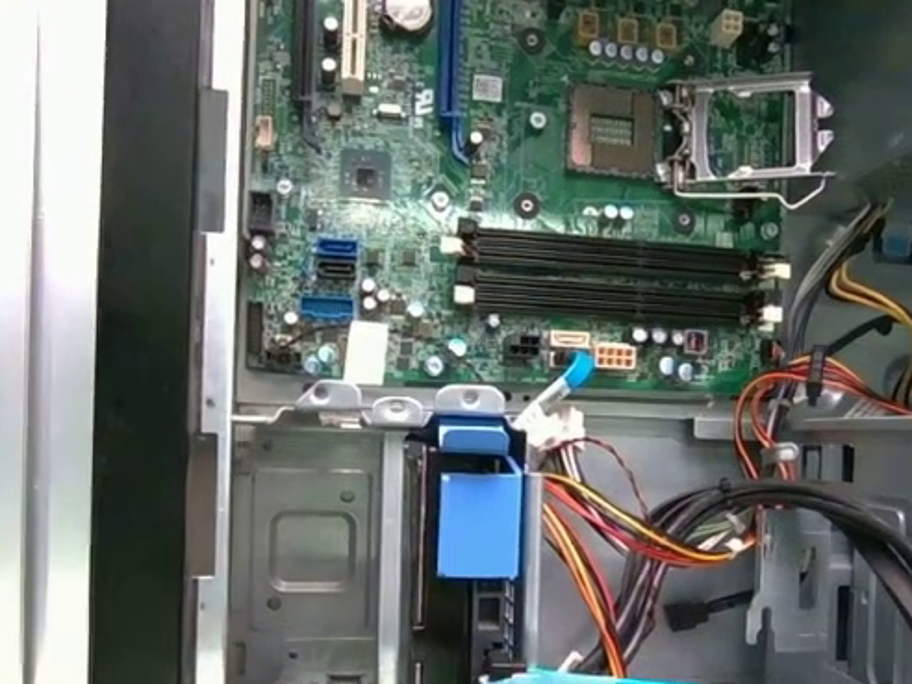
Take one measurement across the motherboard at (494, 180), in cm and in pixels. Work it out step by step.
Real size ≈ 22.5 cm
Opposite edges: (250, 173), (755, 189)
Size in the image = √((755 - 250)² + (189 - 173)²) = 505 px
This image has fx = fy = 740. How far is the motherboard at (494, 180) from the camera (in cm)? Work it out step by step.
Distance from the camera = focal length × real size / size in the image = 740 × 22.5 / 505 = 33.0 cm
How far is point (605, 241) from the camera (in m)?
0.327
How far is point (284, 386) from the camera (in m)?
0.315
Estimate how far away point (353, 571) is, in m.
0.329
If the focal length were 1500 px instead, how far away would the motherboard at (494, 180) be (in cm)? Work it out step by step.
Distance from the camera = focal length × real size / size in the image = 1500 × 22.5 / 505 = 66.8 cm
